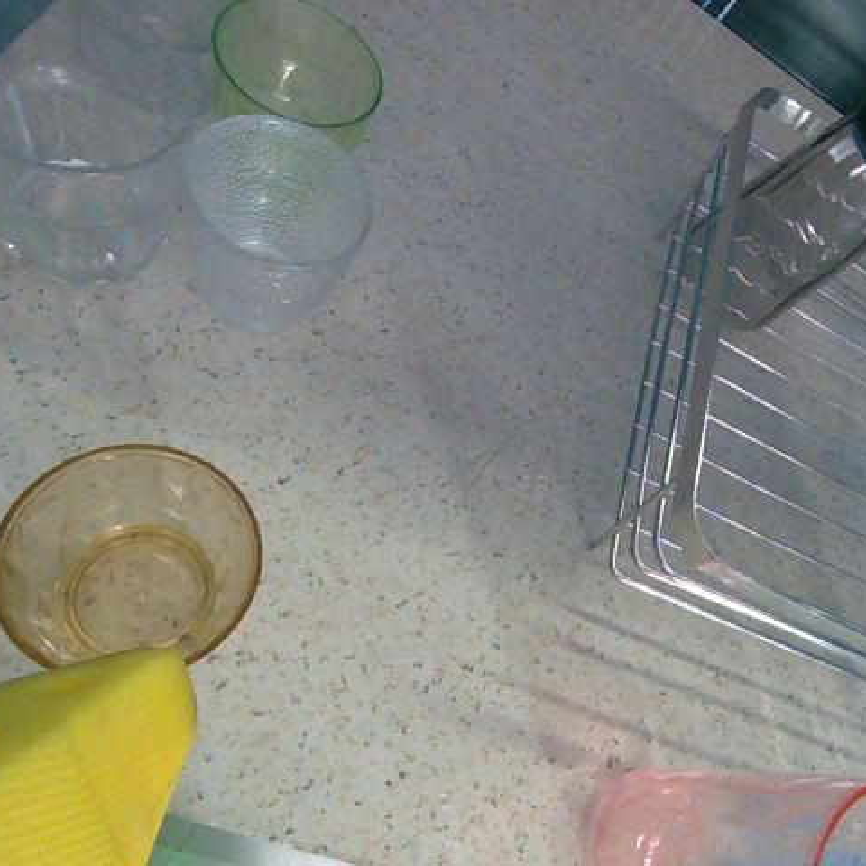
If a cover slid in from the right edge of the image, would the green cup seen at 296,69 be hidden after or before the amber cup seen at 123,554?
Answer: before
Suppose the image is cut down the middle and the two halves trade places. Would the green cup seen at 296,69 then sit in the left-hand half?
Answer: no
